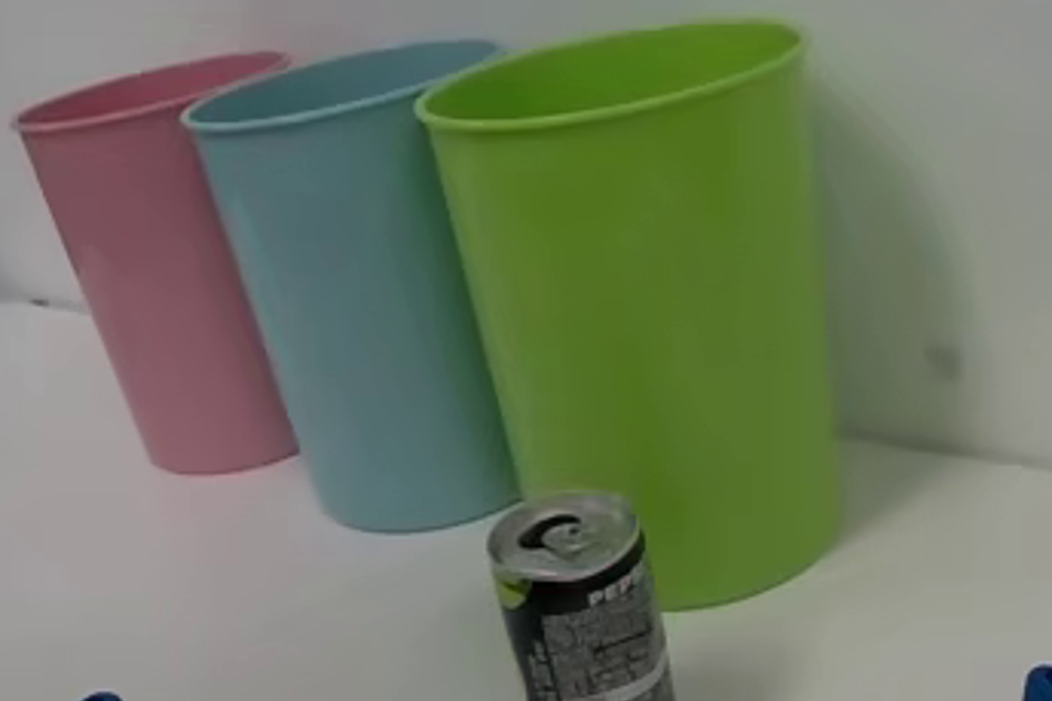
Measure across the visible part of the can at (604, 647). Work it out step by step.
True span ≈ 5.0 cm
Edge pixels: (518, 668), (664, 634)
Apparent span = √((664 − 518)² + (668 − 634)²) = 150 px
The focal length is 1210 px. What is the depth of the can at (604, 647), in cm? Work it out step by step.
Distance from the camera = focal length × true span ÷ apparent span = 1210 × 5.0 ÷ 150 = 40.3 cm
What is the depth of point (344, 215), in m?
0.554
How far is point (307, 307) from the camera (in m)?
0.583
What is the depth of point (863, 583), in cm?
52.0
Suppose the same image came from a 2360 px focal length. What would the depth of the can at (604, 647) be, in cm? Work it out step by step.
Distance from the camera = focal length × true span ÷ apparent span = 2360 × 5.0 ÷ 150 = 78.7 cm
